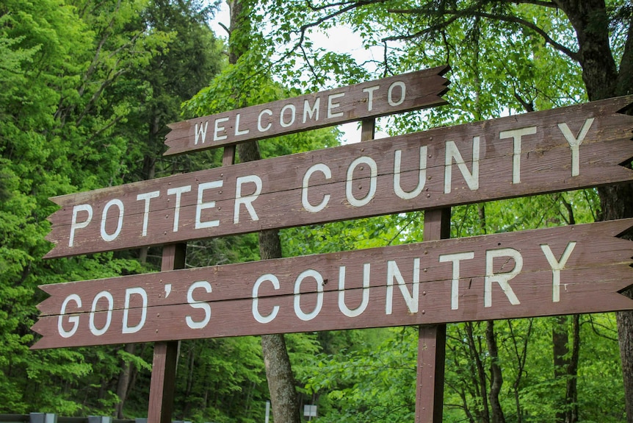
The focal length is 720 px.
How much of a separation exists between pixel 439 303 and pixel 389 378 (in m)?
7.74

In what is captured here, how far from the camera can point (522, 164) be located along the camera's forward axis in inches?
148

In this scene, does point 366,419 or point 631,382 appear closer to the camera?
point 631,382

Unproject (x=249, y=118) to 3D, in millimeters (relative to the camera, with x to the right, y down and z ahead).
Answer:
(-470, -652, 5000)

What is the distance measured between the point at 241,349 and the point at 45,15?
12.6 metres

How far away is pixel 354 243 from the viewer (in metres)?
12.3

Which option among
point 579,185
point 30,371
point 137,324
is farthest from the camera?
point 30,371

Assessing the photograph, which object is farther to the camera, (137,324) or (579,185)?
(137,324)

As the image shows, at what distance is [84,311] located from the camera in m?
5.05

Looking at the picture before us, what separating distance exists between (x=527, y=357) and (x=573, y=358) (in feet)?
14.7

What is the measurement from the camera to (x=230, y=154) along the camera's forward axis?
508 centimetres

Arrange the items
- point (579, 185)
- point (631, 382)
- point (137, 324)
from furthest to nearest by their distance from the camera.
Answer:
point (631, 382), point (137, 324), point (579, 185)

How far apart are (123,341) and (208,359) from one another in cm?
2217

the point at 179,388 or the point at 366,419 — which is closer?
the point at 366,419

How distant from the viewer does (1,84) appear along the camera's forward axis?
16016 mm

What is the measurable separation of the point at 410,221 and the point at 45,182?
1180 centimetres

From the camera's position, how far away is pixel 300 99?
4.77 meters

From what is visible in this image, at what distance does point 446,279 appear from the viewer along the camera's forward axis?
12.4ft

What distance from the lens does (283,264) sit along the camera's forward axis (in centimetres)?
436

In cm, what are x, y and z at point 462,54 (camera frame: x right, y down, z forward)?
(218, -234, 1070)

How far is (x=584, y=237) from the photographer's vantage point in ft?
11.3

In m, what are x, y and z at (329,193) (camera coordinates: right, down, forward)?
(0.08, -0.11, 4.34)

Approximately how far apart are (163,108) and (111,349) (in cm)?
821
